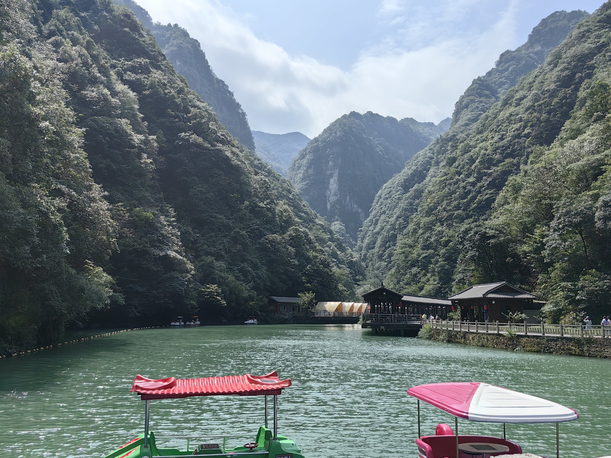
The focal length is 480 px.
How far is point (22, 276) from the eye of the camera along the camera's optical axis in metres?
31.3

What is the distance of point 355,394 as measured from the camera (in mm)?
19274

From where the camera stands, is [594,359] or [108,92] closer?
[594,359]

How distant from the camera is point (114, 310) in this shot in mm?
61646

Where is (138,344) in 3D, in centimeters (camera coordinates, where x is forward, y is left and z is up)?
(3910, 1366, -945)

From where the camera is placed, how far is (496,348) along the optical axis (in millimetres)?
37926

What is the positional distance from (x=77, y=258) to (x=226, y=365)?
65.1 ft

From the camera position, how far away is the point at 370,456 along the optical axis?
11.6 m

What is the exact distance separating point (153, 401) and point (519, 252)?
4705 centimetres

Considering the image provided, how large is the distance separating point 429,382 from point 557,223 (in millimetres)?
26682

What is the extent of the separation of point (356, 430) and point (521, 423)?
7.64 meters

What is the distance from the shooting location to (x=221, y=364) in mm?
27435

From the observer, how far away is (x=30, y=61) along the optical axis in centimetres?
3866

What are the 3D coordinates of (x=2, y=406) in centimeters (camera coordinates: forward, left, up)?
(1598, 1009, -591)

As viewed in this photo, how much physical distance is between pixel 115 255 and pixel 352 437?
187 ft

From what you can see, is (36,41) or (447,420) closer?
(447,420)

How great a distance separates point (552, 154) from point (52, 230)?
55.0m

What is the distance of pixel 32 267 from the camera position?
95.8 ft

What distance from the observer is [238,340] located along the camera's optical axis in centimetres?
4600

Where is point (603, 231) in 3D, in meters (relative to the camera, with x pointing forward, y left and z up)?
(38.04, -23.89, -0.23)

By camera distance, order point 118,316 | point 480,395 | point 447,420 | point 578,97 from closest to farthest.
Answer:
point 480,395
point 447,420
point 118,316
point 578,97

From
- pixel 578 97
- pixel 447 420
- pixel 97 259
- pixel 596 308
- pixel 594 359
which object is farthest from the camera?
pixel 578 97

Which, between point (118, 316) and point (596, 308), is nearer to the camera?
point (596, 308)
